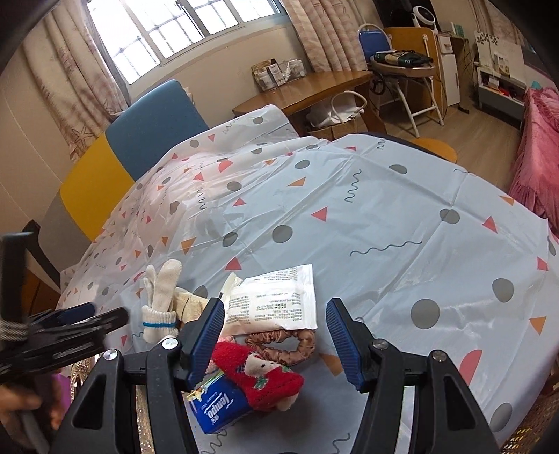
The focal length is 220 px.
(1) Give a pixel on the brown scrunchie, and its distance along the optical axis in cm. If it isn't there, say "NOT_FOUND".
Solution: 283,346, 21.0 cm
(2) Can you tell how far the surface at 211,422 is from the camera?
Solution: 15.4 cm
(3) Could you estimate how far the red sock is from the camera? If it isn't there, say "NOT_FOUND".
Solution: 16.1 cm
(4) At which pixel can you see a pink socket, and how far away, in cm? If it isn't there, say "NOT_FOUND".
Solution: NOT_FOUND
